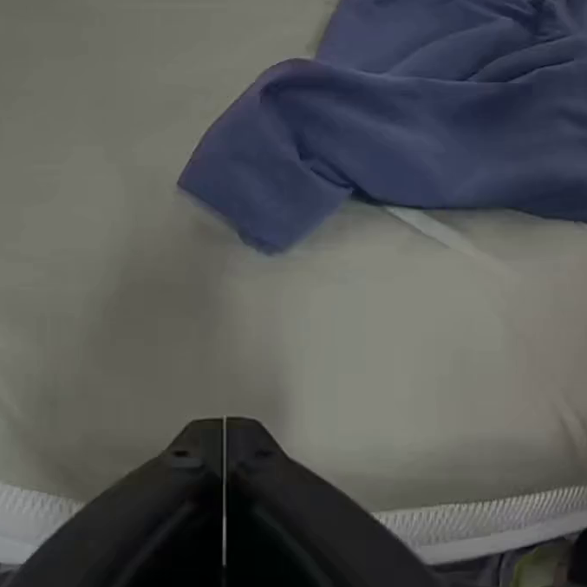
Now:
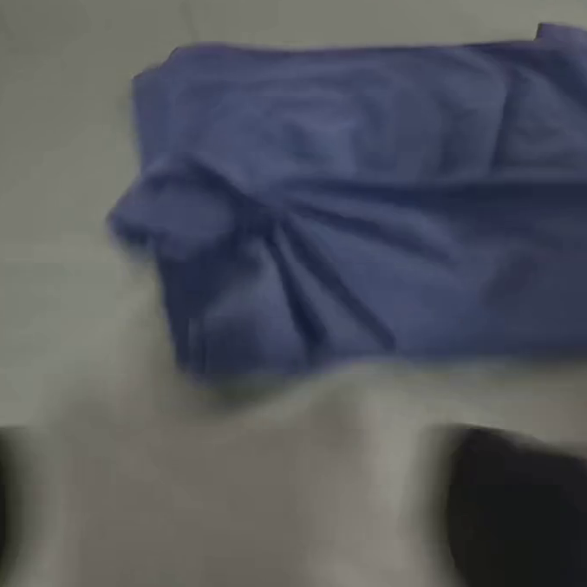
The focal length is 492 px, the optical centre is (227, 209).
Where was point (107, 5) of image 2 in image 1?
out of view
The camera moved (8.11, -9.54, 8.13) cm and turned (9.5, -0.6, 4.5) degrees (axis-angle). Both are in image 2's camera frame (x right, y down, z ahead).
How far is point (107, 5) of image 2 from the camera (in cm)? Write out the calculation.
Same point in image 1: out of view, so can't triangulate
Depth ≈ 52.4 cm
